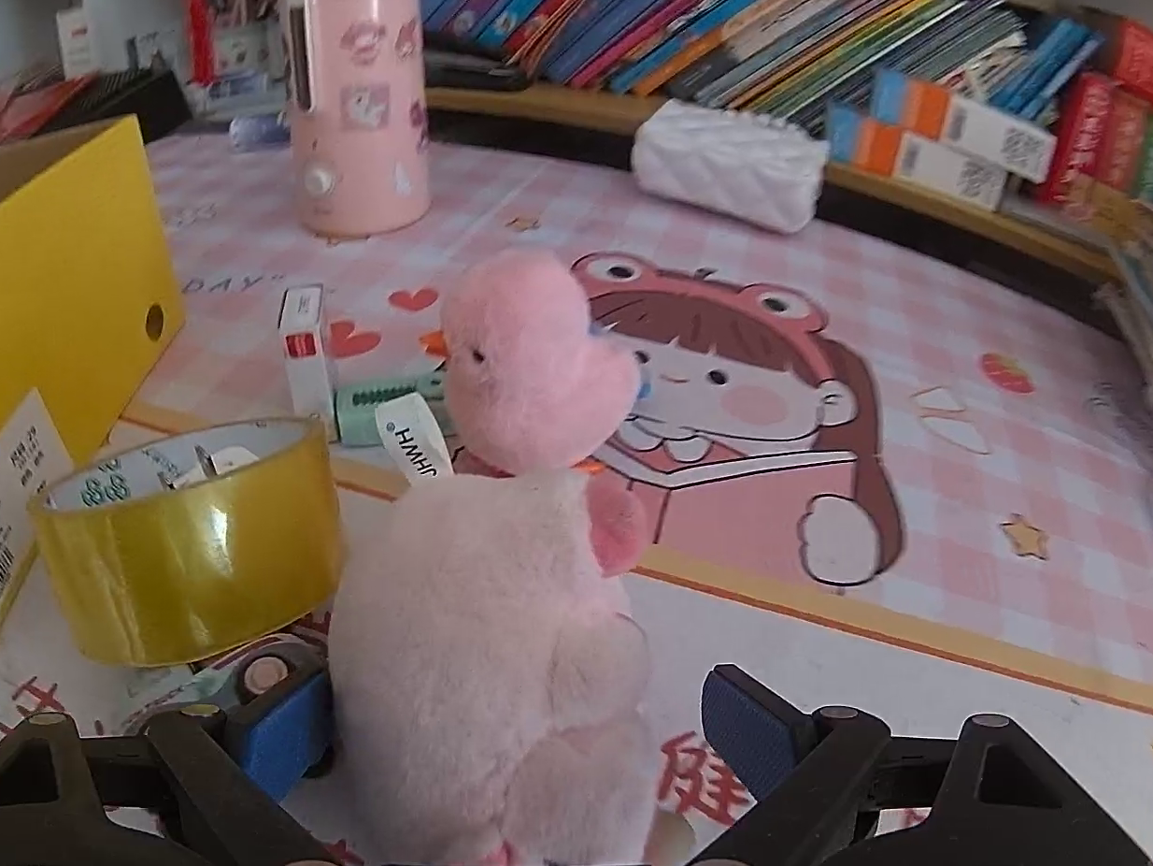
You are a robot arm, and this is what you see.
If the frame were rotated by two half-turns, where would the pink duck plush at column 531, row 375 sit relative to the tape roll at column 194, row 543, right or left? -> right
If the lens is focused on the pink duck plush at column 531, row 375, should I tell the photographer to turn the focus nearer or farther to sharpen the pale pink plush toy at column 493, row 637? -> nearer
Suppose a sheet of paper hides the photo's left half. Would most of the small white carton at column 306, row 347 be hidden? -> yes
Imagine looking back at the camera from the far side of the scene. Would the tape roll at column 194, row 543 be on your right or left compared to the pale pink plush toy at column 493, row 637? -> right
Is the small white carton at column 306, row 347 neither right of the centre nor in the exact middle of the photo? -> yes
